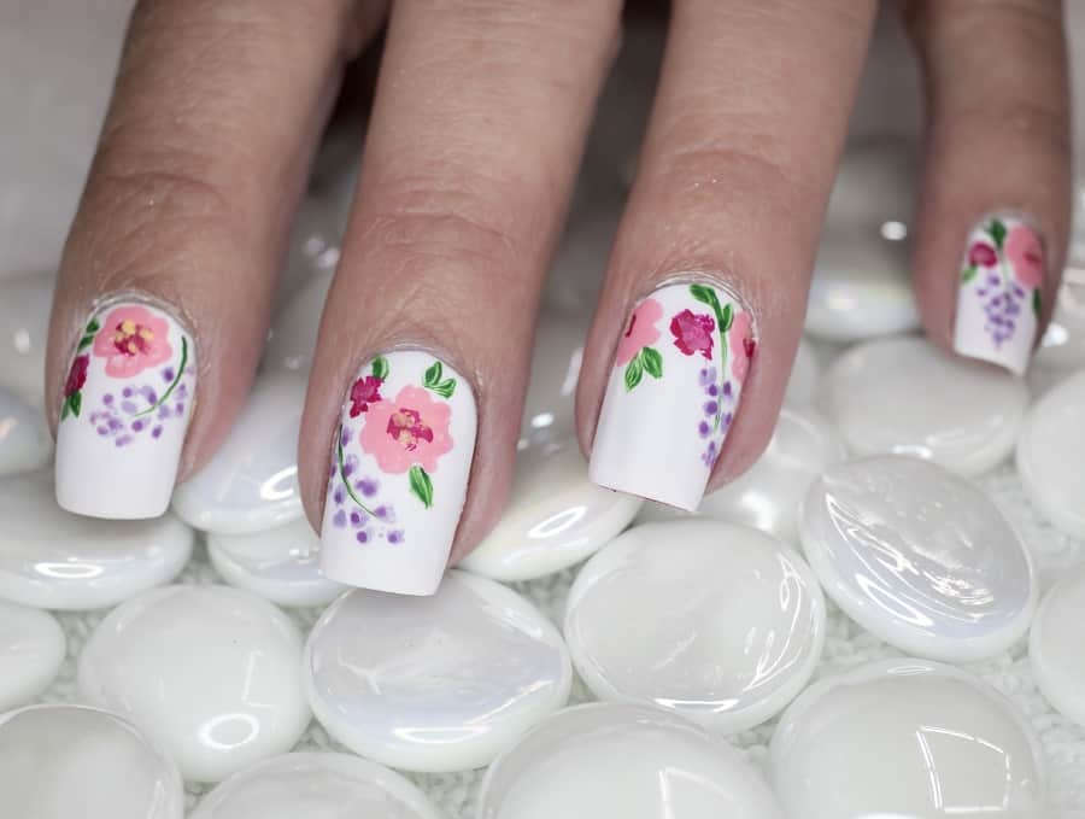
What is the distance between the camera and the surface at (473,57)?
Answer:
Roughly 16.5cm from the viewpoint.
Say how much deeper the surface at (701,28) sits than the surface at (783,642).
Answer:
Approximately 2.4cm.
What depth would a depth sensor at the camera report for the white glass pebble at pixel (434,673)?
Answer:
14.1cm from the camera.
